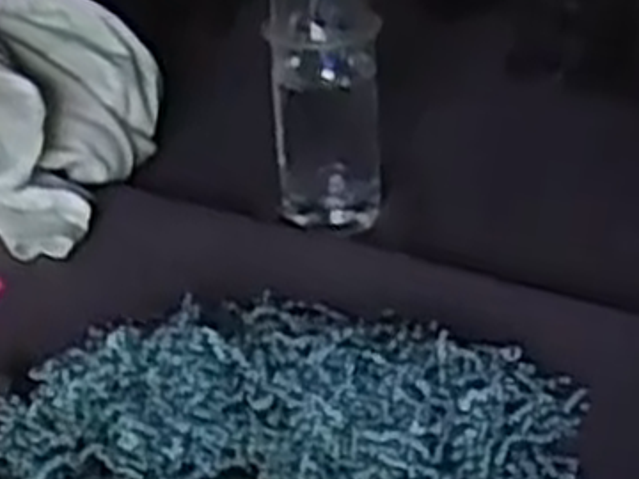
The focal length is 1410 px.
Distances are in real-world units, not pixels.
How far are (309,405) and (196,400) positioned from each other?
5.4 cm

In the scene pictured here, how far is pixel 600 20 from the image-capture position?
1.047 meters

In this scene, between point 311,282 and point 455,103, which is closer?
point 311,282

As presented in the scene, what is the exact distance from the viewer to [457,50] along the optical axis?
3.297 feet

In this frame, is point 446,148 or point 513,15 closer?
point 446,148

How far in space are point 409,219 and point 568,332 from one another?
203mm

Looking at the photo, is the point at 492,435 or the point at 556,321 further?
the point at 556,321

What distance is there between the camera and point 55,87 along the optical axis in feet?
2.780

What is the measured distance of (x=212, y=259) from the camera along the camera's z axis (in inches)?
31.31

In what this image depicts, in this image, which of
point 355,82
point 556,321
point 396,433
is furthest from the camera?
point 355,82

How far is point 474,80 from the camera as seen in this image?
983mm

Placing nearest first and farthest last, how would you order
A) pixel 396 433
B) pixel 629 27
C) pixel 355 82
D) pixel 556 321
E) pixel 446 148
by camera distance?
pixel 396 433 < pixel 556 321 < pixel 355 82 < pixel 446 148 < pixel 629 27

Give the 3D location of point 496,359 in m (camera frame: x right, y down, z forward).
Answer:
(0.085, 0.057, 0.675)

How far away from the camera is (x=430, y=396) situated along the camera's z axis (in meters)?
0.638

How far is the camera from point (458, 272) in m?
0.750

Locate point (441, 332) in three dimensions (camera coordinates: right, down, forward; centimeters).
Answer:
(5.8, 4.5, 67.6)

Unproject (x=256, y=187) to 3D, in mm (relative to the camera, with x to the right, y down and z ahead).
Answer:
(-41, -34, 925)

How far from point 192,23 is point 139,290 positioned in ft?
1.248

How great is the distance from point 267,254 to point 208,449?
19.1cm

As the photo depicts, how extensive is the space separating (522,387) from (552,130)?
32.0 centimetres

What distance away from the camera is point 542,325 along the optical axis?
70.8cm

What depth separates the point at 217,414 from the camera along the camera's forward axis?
2.111 ft

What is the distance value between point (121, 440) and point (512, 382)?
7.26 inches
